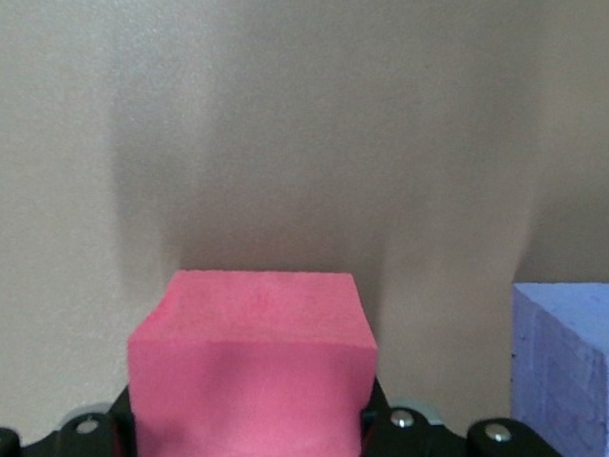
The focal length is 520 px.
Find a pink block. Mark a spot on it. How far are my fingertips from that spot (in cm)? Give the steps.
Where the fingertips would meet: at (258, 368), depth ≈ 16.4 cm
Pink block: at (252, 364), depth ≈ 11.8 cm
Forward = object depth - fingertip depth = 11.8 - 16.4 = -4.6 cm
Right of the fingertips ≈ 0.2 cm
Down from the fingertips ≈ -1.8 cm
Total distance = sqrt(forward^2 + right^2 + down^2) = sqrt((-4.6)^2 + 0.2^2 + (-1.8)^2) = 4.9 cm
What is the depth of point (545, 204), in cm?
18.3
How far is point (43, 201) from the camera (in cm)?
17.2
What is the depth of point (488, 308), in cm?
18.5
